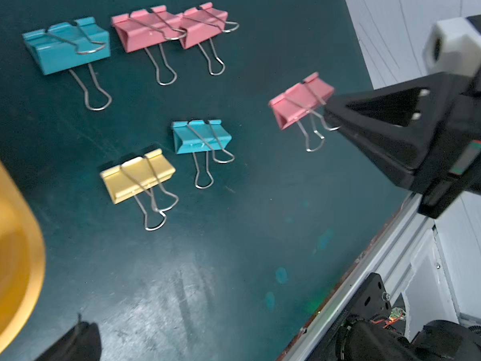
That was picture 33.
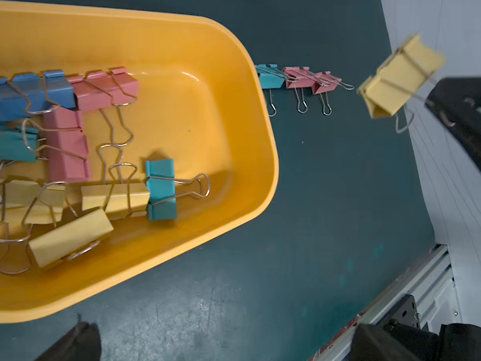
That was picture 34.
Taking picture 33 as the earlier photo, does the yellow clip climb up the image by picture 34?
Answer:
yes
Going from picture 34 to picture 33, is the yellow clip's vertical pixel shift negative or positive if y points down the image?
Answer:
positive
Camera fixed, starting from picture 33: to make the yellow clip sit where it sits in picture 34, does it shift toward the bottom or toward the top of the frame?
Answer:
toward the top
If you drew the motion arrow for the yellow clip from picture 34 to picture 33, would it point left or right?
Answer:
left
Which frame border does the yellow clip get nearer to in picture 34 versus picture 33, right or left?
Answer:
right
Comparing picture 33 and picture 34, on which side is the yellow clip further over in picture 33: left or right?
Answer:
left
